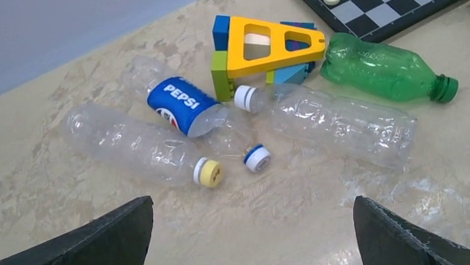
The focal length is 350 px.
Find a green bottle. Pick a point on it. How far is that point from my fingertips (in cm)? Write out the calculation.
Where the fingertips would meet: pixel (252, 204), depth ~ 14.8 cm
Green bottle: pixel (386, 71), depth ~ 40.3 cm
Forward = object depth - fingertip depth = 40.3 - 14.8 = 25.5 cm
Right of the fingertips ~ 14.3 cm
Down from the fingertips ~ -11.3 cm
Total distance = sqrt(forward**2 + right**2 + down**2) = sqrt(25.5**2 + 14.3**2 + (-11.3)**2) = 31.3 cm
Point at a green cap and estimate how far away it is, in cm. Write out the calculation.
Position in the image: (445, 89)
Edges: (440, 102), (449, 77)
Span in the image = sqrt((449 - 440)**2 + (102 - 77)**2) = 27 px
Physical span ~ 3.0 cm
Depth = focal length * physical span / span in the image = 350 * 3.0 / 27 = 38.9 cm
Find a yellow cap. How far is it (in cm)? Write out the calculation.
Position in the image: (209, 171)
Edges: (204, 185), (213, 160)
Span in the image = sqrt((213 - 204)**2 + (185 - 160)**2) = 27 px
Physical span ~ 2.9 cm
Depth = focal length * physical span / span in the image = 350 * 2.9 / 27 = 37.6 cm
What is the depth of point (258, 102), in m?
0.431
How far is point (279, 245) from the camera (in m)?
0.370
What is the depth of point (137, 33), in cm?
57.1
